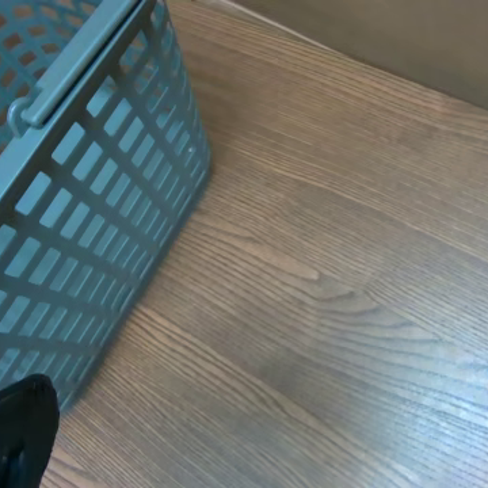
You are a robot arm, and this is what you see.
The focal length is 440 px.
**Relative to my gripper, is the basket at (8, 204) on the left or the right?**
For alignment with the basket at (8, 204), the direction of travel is left.

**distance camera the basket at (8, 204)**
The basket at (8, 204) lies at roughly 23.0 cm from the camera.

